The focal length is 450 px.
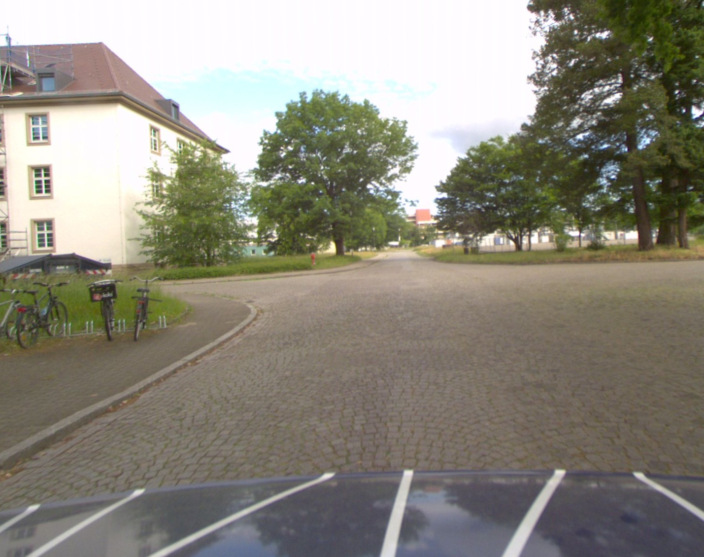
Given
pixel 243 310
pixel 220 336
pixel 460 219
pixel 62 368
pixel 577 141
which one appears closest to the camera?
pixel 62 368

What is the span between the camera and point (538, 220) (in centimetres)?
3866

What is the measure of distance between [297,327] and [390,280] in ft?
30.8

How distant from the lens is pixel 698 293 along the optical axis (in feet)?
36.3

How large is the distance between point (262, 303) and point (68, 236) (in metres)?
22.6

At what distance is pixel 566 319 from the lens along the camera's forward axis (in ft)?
28.2

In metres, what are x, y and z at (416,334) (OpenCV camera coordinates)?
(1.22, 0.99, 8.11)

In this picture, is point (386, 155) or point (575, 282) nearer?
point (575, 282)

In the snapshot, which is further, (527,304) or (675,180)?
(675,180)

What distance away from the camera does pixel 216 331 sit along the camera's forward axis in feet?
33.5

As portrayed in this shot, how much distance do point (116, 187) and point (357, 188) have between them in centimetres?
2211

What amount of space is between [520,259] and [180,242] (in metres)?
22.6

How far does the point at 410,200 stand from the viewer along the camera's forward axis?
5028 cm

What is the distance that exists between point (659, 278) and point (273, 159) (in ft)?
121

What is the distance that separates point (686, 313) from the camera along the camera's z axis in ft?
28.3

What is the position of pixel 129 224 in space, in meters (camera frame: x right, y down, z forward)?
(-14.41, -3.71, 31.73)

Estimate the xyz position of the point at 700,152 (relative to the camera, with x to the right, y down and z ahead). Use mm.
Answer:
(17640, -6317, 20137)

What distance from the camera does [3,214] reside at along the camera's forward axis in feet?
106

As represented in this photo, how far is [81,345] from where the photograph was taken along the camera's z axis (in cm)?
947

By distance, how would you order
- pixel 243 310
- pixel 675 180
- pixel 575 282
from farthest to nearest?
1. pixel 675 180
2. pixel 575 282
3. pixel 243 310

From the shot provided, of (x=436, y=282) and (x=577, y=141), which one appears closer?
(x=436, y=282)

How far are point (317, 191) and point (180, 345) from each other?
1363 inches

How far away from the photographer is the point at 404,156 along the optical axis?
1799 inches
